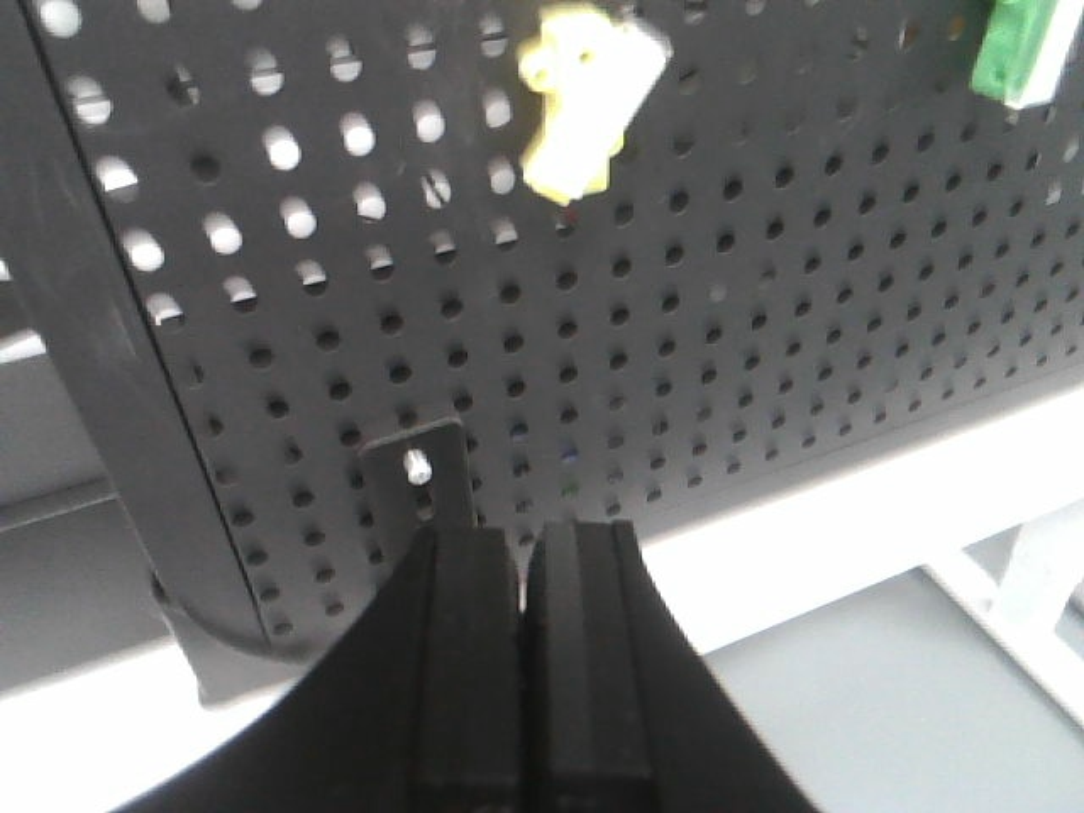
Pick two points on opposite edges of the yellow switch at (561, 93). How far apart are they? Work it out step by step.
Physical size ≈ 2.6 cm
Opposite edges: (519, 73), (627, 126)
Size in pixels = √((627 − 519)² + (126 − 73)²) = 120 px
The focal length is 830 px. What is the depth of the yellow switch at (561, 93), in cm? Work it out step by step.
Depth = focal length × physical size ÷ size in pixels = 830 × 2.6 ÷ 120 = 18.0 cm
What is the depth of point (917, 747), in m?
1.033
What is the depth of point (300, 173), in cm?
17.8
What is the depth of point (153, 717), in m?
0.264
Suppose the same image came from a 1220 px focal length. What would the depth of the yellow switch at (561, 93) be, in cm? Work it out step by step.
Depth = focal length × physical size ÷ size in pixels = 1220 × 2.6 ÷ 120 = 26.4 cm
